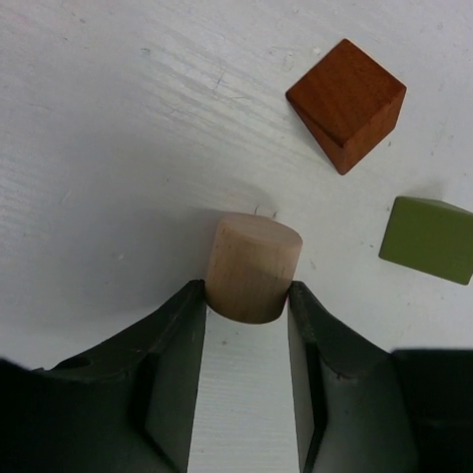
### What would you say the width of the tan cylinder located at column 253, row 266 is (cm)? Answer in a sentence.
The breadth of the tan cylinder located at column 253, row 266 is about 2.9 cm.

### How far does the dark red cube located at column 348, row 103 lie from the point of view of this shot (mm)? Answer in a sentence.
Looking through the camera, the dark red cube located at column 348, row 103 is about 128 mm away.

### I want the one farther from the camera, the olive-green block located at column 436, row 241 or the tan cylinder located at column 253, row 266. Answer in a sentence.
When the olive-green block located at column 436, row 241 and the tan cylinder located at column 253, row 266 are compared by camera distance, the farther is the olive-green block.

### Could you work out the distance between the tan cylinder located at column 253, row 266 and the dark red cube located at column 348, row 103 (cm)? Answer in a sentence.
Going straight from the tan cylinder located at column 253, row 266 to the dark red cube located at column 348, row 103 covers 6.2 cm.

